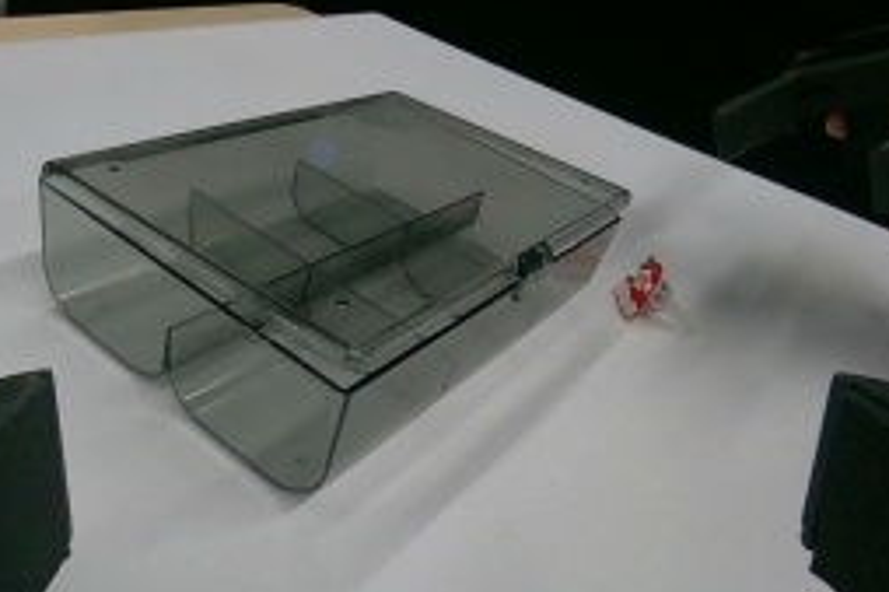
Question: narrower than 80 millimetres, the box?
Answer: No

